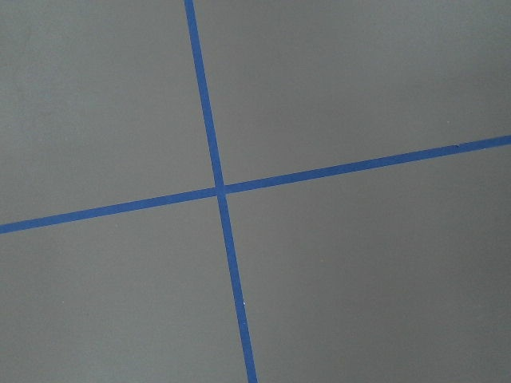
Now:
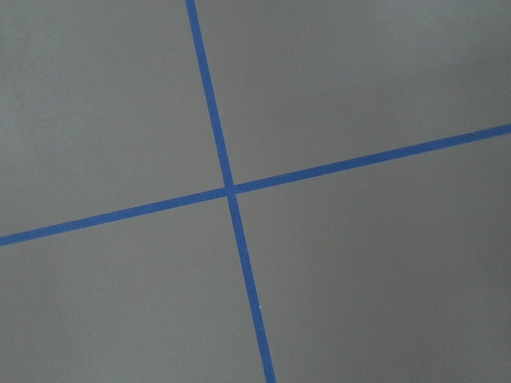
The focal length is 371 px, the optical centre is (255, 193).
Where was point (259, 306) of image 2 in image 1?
[244, 302]
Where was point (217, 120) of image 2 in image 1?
[210, 121]
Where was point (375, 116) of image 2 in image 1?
[364, 124]
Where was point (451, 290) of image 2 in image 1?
[428, 296]
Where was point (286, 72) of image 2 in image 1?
[279, 76]
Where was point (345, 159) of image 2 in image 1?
[333, 165]
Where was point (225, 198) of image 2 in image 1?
[215, 197]
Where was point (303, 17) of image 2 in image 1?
[299, 23]
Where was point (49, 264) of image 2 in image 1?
[45, 253]
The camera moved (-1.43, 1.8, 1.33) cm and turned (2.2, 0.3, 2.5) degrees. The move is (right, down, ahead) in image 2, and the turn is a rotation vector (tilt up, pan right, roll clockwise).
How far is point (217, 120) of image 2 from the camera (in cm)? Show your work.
In image 1: (210, 121)
Lens distortion: small
With the camera's turn undone = (210, 121) rotated by (-2.2, -0.3, -2.5) degrees = (206, 138)
Parallax in y = 138 - 120 = 18 px
Pixels from centre = 138 - 193 = -55 px
Depth = (focal length × move down - pixels from centre × move ahead) / parallax = (371 × 1.8 - (-55) × 1.33) / 18 = (667.8 - (-73.15)) / 18 = 740.95 / 18 = 41.2 cm
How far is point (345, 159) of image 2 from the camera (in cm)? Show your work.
In image 1: (333, 165)
Lens distortion: small
With the camera's turn undone = (333, 165) rotated by (-2.2, -0.3, -2.5) degrees = (330, 176)
Parallax in y = 176 - 159 = 17 px
Pixels from centre = 176 - 193 = -17 px
Depth = (focal length × move down - pixels from centre × move ahead) / parallax = (371 × 1.8 - (-17) × 1.33) / 17 = (667.8 - (-22.61)) / 17 = 690.41 / 17 = 40.6 cm
